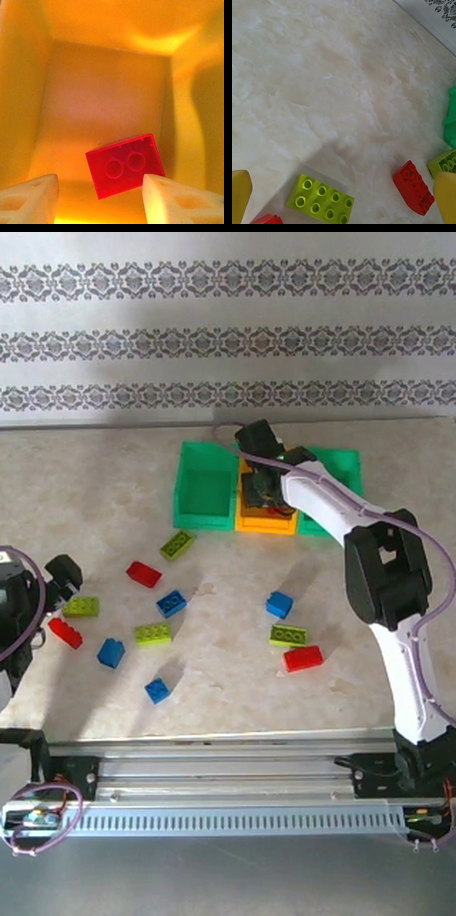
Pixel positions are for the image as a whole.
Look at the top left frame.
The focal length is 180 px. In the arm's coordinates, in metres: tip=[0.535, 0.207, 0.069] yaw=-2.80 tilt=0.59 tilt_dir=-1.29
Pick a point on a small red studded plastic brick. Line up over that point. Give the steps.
Small red studded plastic brick: at (125, 165)
Spot straight below the gripper: (99, 174)
Gap right in the image ≈ 0.016 m
Gap up in the image ≈ 0.006 m
Image right, in the arm's axes = (cos(yaw), sin(yaw)) = (cos(-2.80), sin(-2.80)) = (-0.942, -0.335)
Image up, in the arm's axes = (-sin(yaw), cos(yaw)) = (0.335, -0.942)
Move = gap right × image right + gap up × image up = 0.016 × (-0.942, -0.335) + 0.006 × (0.335, -0.942) = (-0.013, -0.011) m
Target = tip + move = (0.535, 0.207) + (-0.013, -0.011) = (0.522, 0.196) m
Distance to move = √((-0.013)² + (-0.011)²) = 0.017 m
Lined up already (within 0.02 m)? 0.017 < 0.02, so yes
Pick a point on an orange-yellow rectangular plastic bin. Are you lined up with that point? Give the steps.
Orange-yellow rectangular plastic bin: at (11, 93)
Spot straight below the gripper: (99, 174)
Gap right in the image ≈ -0.044 m
Gap up in the image ≈ 0.044 m
Image right, in the arm's axes = (cos(yaw), sin(yaw)) = (cos(-2.80), sin(-2.80)) = (-0.942, -0.335)
Image up, in the arm's axes = (-sin(yaw), cos(yaw)) = (0.335, -0.942)
Move = gap right × image right + gap up × image up = -0.044 × (-0.942, -0.335) + 0.044 × (0.335, -0.942) = (0.056, -0.027) m
Target = tip + move = (0.535, 0.207) + (0.056, -0.027) = (0.591, 0.180) m
Distance to move = √(0.056² + (-0.027)²) = 0.062 m
Lined up (within 0.02 m)? 0.062 ≥ 0.02, so no
